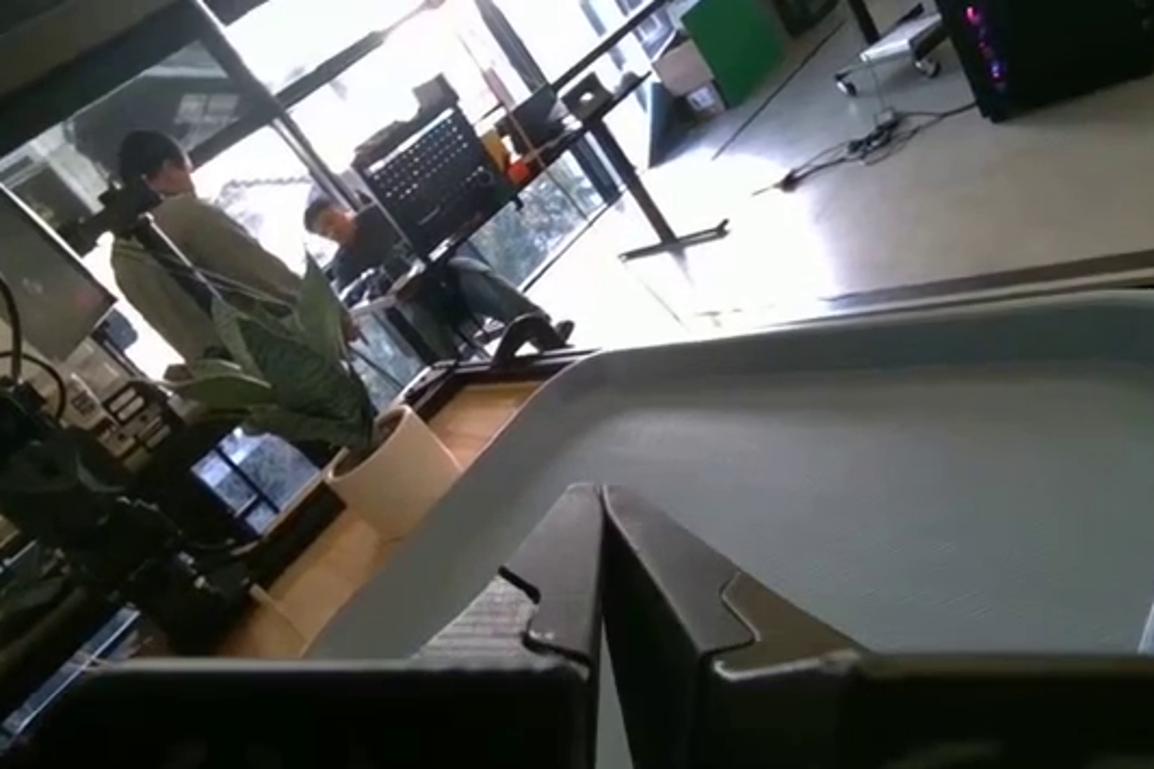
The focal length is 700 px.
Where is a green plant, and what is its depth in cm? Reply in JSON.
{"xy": [286, 382], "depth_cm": 53.8}
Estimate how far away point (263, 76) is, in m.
3.390
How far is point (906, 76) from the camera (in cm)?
330.4
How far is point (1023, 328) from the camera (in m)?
0.314
